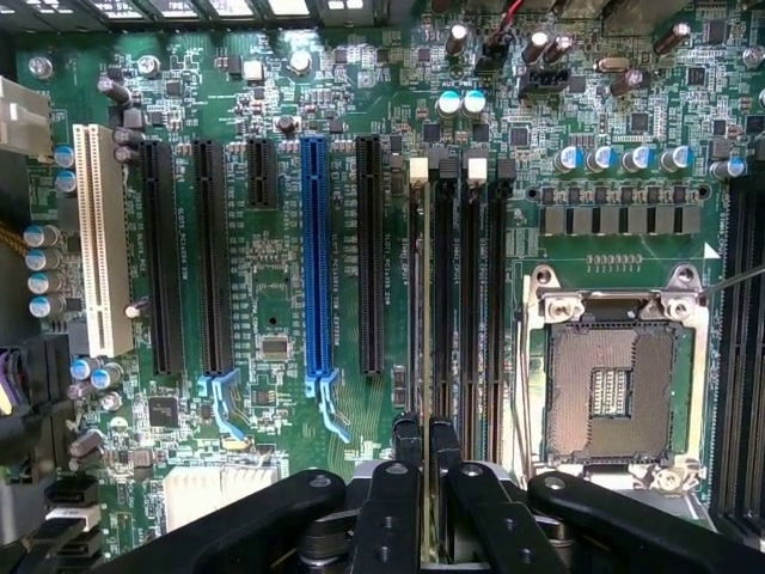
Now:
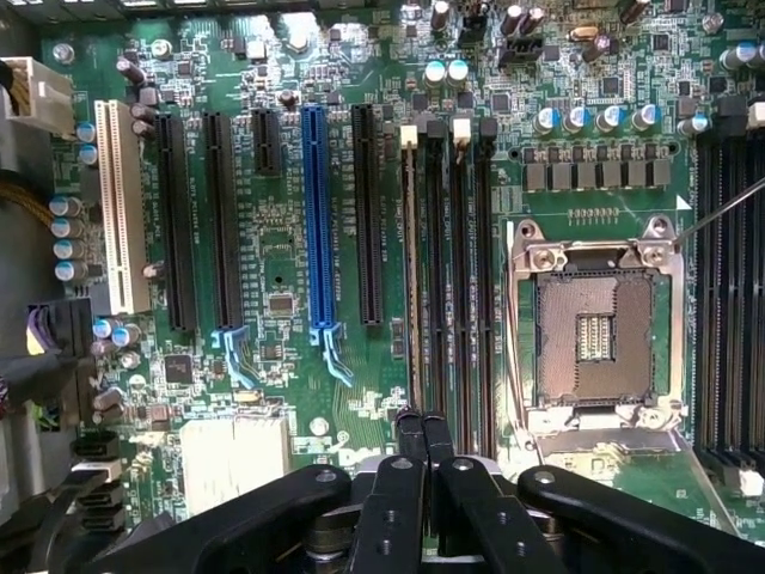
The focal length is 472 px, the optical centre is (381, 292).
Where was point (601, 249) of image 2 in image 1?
[622, 299]
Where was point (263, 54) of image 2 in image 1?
[260, 75]
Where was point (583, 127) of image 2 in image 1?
[609, 168]
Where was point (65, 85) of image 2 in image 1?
[41, 103]
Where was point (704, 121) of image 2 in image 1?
[740, 166]
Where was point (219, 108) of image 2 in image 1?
[211, 133]
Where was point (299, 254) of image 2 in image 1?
[295, 294]
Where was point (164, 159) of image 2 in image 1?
[149, 190]
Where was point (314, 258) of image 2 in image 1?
[312, 300]
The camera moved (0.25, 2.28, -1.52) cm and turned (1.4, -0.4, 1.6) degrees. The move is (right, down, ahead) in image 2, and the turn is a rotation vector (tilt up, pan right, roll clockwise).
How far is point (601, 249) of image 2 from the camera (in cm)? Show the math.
In image 1: (622, 299)
Lens distortion: small
Without the rotation = (622, 299) rotated by (-1.4, 0.4, -1.6) degrees = (627, 304)
Shift in y = 304 - 249 = 55 px
Pixels from centre = 304 - 292 = 12 px
Depth = (focal length * move down - pixels from centre * move ahead) / shift = (472 * 2.28 - 12 * (-1.52)) / 55 = (1076.16 - (-18.24)) / 55 = 1094.4 / 55 = 19.9 cm
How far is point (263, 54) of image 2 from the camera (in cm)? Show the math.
In image 1: (260, 75)
Lens distortion: small
Without the rotation = (260, 75) rotated by (-1.4, 0.4, -1.6) degrees = (259, 93)
Shift in y = 93 - 54 = 39 px
Pixels from centre = 93 - 292 = -199 px
Depth = (focal length * move down - pixels from centre * move ahead) / shift = (472 * 2.28 - (-199) * (-1.52)) / 39 = (1076.16 - 302.48) / 39 = 773.68 / 39 = 19.8 cm
